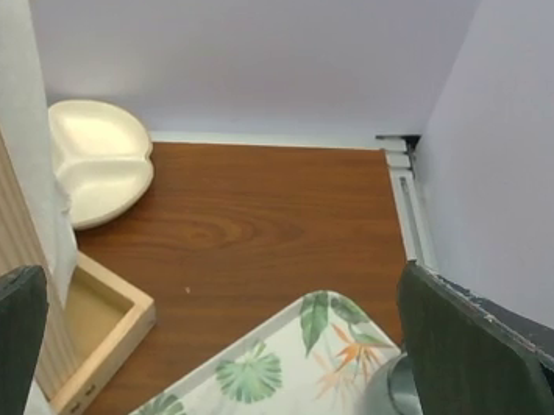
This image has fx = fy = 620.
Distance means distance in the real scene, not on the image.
Question: What is the direct line distance between the spot at x=520, y=60 and the spot at x=542, y=163? Round it.
Answer: 12 cm

Question: Measure the straight-line distance from the spot at x=35, y=21 to the spot at x=389, y=406. Round it.
Answer: 59 cm

Question: Relative to the spot at x=389, y=406, how far back does the spot at x=520, y=60 sit? Round it.
Answer: 9 cm

Question: Which one is more distant from the lens: the spot at x=542, y=163 or the spot at x=475, y=270?
Answer: The spot at x=475, y=270

